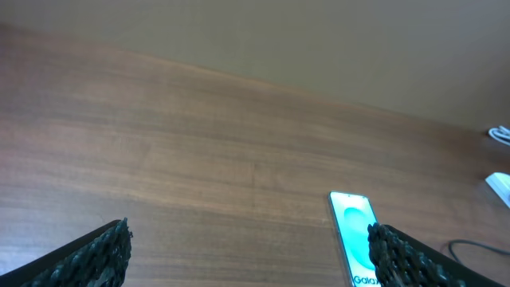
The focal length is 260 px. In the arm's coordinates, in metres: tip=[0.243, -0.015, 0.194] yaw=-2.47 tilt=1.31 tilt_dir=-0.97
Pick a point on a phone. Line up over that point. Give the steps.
Phone: at (353, 211)
Going straight down, the gripper lands: below the picture
Offset right in the picture ≈ 0.207 m
Offset up in the picture ≈ 0.179 m
Picture right, in the arm's axes = (cos(yaw), sin(yaw)) = (cos(-2.47), sin(-2.47)) = (-0.783, -0.622)
Picture up, in the arm's axes = (-sin(yaw), cos(yaw)) = (0.622, -0.783)
Move = offset right * picture right + offset up * picture up = 0.207 * (-0.783, -0.622) + 0.179 * (0.622, -0.783) = (-0.051, -0.269) m
Goal = tip + move = (0.243, -0.015) + (-0.051, -0.269) = (0.192, -0.284) m
Distance to move = sqrt((-0.051)^2 + (-0.269)^2) = 0.274 m
Lined up before the move (within 0.02 m)? 0.274 >= 0.02, so no
